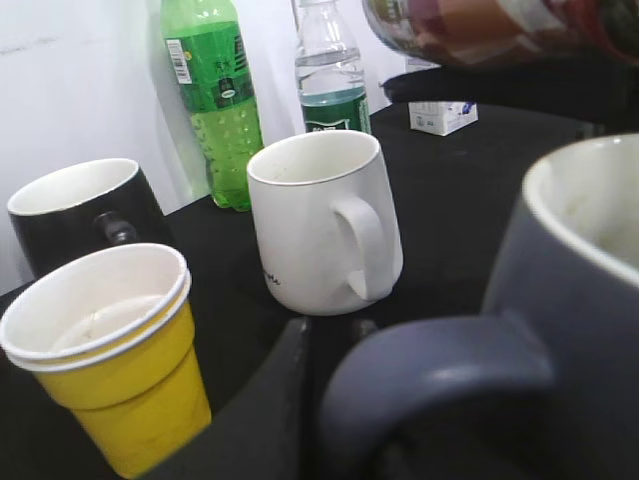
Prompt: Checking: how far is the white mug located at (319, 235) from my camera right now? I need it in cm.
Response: 26.6 cm.

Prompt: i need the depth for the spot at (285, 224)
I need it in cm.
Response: 26.9 cm.

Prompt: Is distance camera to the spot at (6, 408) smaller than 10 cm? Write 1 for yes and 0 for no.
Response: 0

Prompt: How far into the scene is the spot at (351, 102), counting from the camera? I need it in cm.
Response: 42.1 cm.

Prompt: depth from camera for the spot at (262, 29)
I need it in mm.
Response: 501 mm.

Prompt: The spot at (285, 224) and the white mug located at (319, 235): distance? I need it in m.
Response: 0.020 m.

